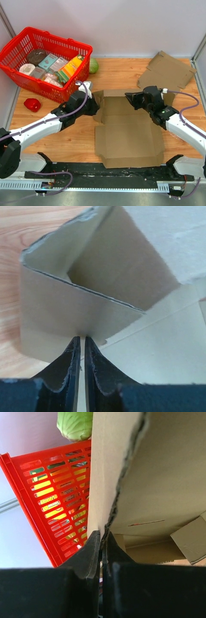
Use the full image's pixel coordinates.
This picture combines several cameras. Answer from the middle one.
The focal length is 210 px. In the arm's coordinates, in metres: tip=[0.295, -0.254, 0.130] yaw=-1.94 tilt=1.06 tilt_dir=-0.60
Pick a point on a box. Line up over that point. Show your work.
Box: pixel (155, 243)
Spot straight below the gripper: (46, 341)
Gap right in the image ~ 0.014 m
Gap up in the image ~ 0.048 m
Image right, in the arm's axes = (cos(yaw), sin(yaw)) = (cos(-1.94), sin(-1.94)) = (-0.361, -0.933)
Image up, in the arm's axes = (-sin(yaw), cos(yaw)) = (0.933, -0.361)
Move = gap right * image right + gap up * image up = 0.014 * (-0.361, -0.933) + 0.048 * (0.933, -0.361) = (0.040, -0.030) m
Goal = tip + move = (0.295, -0.254) + (0.040, -0.030) = (0.335, -0.284) m
Length of the move = sqrt(0.040**2 + (-0.030)**2) = 0.050 m
Lined up to begin with (within 0.02 m)? 0.050 >= 0.02, so no
